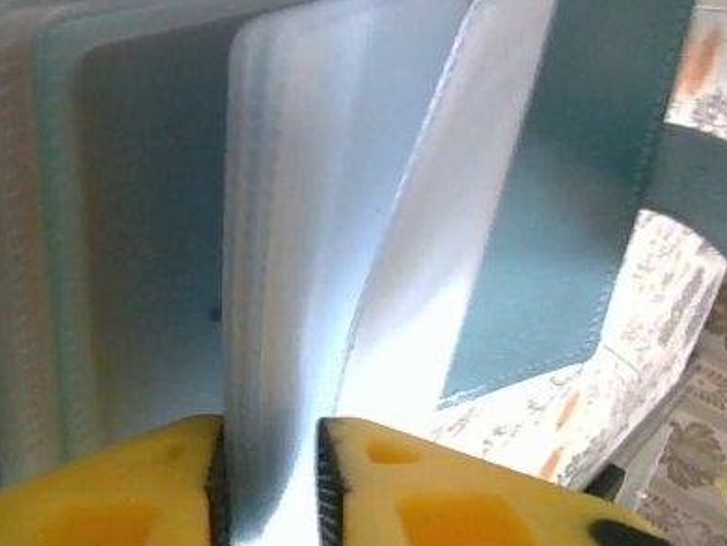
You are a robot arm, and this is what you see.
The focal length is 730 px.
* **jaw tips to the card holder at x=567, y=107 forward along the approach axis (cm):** 6.0
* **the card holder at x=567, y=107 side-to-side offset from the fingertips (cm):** right 5.5
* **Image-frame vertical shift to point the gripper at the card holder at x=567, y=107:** up
